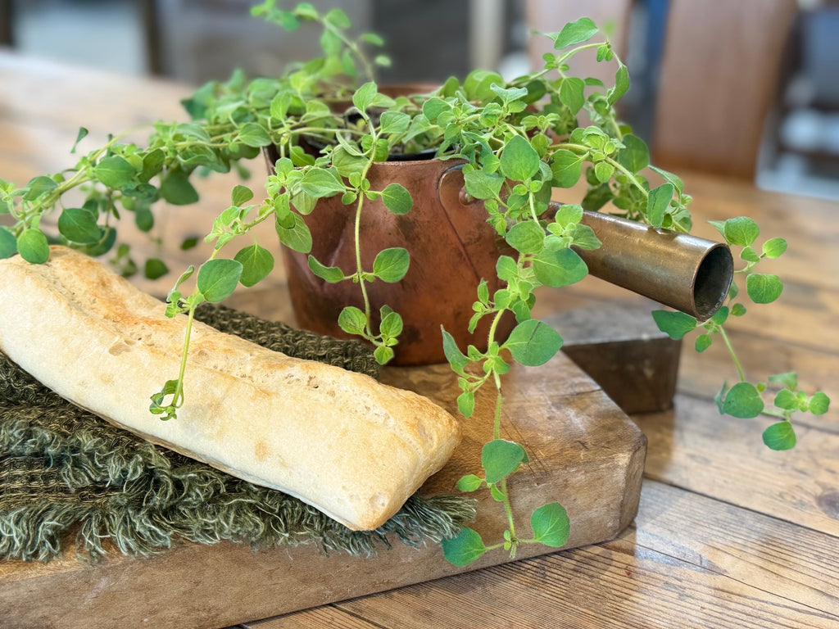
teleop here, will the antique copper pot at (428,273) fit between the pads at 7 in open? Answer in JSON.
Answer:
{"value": true}
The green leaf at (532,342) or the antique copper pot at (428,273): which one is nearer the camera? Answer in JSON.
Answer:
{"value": "green leaf"}
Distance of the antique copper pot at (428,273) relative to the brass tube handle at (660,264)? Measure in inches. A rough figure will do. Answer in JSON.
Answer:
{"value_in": 5}
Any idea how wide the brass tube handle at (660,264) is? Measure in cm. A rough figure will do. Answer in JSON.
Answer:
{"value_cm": 3}
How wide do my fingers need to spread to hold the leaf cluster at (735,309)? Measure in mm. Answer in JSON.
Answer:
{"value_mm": 55}
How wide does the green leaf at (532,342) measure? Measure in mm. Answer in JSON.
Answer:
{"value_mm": 20}
